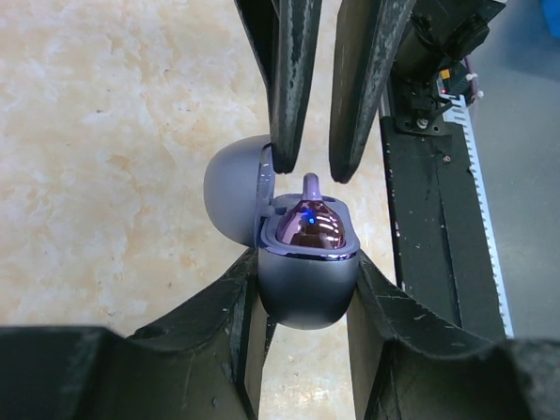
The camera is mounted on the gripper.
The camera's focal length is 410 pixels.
What distance is there between pixel column 60, row 147 and the open charging case at pixel column 306, row 301? A rough figure will do. Tell me briefly.
Best guess: 35 cm.
how far away is pixel column 292, row 22 from the camera in this shot
A rough figure will do. Tell me briefly.
Roughly 9 cm from the viewpoint.
What is the distance between pixel column 453, row 124 and pixel column 101, row 197, measured point to point? A rough figure will do. Tell me briefly.
Best guess: 42 cm.
distance camera the open charging case at pixel column 306, row 301
A rough figure will do. Tell me briefly.
Depth: 10 cm.
